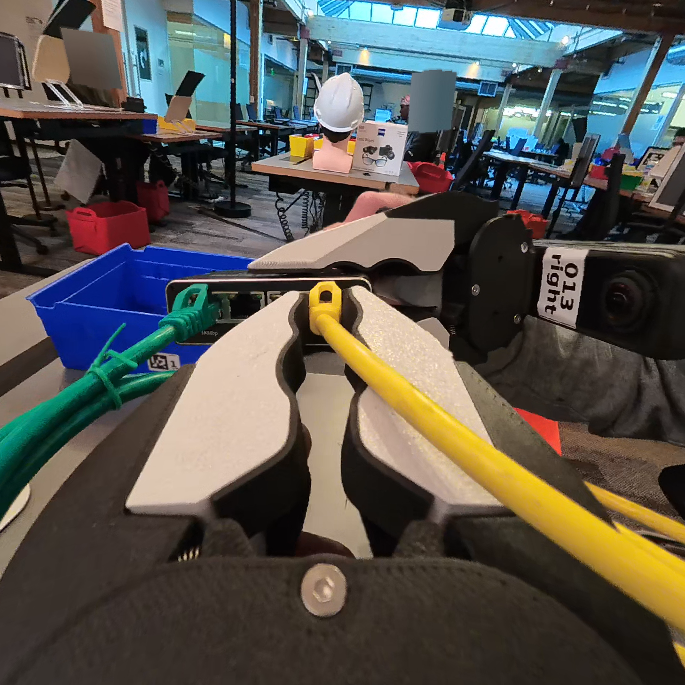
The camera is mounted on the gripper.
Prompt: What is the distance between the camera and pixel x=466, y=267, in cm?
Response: Its depth is about 19.6cm.

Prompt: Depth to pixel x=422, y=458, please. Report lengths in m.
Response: The camera is 0.072m from pixel x=422, y=458.

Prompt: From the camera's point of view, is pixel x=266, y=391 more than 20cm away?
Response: no

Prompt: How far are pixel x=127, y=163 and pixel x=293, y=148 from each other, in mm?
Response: Approximately 1715mm.

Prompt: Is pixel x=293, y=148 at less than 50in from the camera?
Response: no

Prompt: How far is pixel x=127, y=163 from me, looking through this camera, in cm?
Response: The camera is 292.6cm from pixel x=127, y=163.

